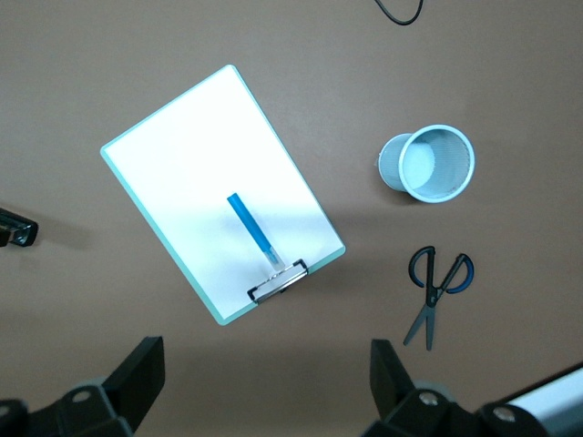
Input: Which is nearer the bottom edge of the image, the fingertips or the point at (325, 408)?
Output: the point at (325, 408)
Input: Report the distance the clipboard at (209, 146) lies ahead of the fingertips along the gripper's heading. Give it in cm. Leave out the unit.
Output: 34.6
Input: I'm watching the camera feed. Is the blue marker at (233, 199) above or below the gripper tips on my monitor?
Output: above
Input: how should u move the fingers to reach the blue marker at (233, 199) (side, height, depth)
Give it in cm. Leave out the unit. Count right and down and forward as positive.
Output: -6.9, -5.0, 33.5
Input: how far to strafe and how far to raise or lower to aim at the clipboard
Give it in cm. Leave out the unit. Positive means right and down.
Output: -10.3, -12.4
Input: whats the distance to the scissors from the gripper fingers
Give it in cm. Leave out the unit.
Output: 42.9
